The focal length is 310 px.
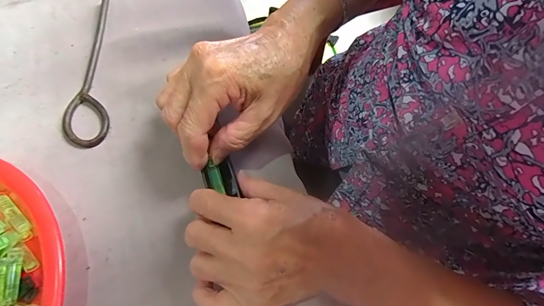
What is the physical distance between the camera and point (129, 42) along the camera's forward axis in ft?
1.107

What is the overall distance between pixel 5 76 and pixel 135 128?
0.158 metres

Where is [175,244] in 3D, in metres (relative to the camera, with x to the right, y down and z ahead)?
(-0.080, 0.075, 0.265)

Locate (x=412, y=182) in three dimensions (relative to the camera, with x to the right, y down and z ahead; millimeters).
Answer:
(120, 25, 261)

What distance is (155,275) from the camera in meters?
0.256

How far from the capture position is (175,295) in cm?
24.9

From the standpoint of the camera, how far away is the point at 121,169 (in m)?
0.292

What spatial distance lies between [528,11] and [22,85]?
42.6 centimetres

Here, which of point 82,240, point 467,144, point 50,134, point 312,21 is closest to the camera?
point 467,144

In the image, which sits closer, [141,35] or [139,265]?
[139,265]

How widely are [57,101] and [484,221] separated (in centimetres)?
40.6

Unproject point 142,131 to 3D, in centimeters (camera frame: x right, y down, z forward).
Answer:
(-12.1, -2.0, 30.3)

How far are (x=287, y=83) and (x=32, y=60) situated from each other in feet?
0.958

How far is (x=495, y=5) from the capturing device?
0.176 m

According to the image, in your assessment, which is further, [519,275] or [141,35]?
[141,35]

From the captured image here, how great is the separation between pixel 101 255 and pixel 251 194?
133mm

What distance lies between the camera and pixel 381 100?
0.925 feet

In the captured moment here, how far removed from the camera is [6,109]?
0.324 meters

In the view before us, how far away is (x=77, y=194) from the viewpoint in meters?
0.286

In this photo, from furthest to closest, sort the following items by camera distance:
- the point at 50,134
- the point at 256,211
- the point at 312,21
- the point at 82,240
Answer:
the point at 50,134, the point at 82,240, the point at 312,21, the point at 256,211

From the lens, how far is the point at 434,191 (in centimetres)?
25.5

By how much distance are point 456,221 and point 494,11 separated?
164mm

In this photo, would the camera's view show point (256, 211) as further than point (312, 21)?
No
